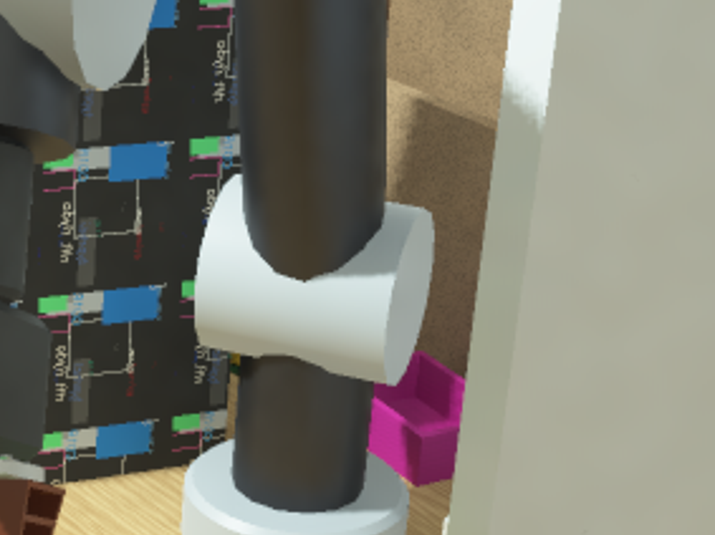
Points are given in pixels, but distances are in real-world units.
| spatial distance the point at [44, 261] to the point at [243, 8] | 21.8 cm |
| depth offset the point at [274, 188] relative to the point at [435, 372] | -27.1 cm |
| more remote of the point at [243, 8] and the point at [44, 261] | the point at [44, 261] |
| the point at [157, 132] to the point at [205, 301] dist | 10.7 cm |
